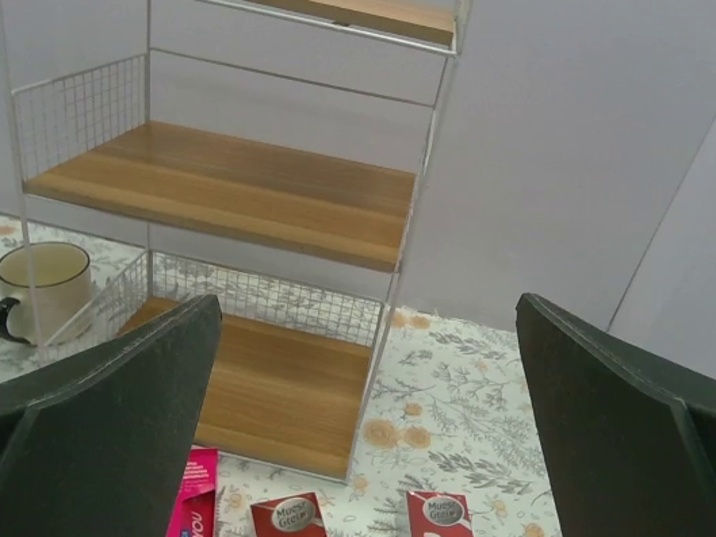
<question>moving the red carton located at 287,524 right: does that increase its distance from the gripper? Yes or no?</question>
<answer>No</answer>
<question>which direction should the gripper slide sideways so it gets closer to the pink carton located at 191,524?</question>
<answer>Left</answer>
